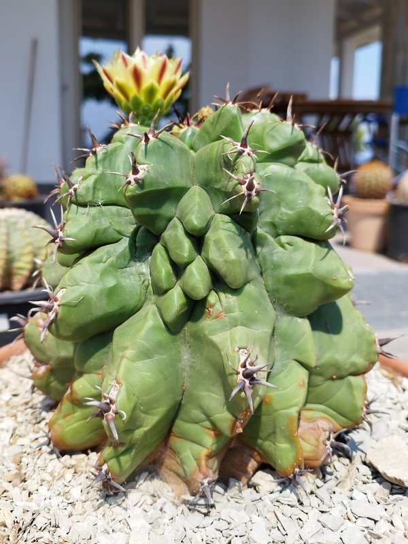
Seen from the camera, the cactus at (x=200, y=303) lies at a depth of 33.1 cm.
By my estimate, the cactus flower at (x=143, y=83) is 37.6 cm from the camera.
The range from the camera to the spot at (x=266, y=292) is 33.9 cm.
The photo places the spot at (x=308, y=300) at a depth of 33.6 cm.
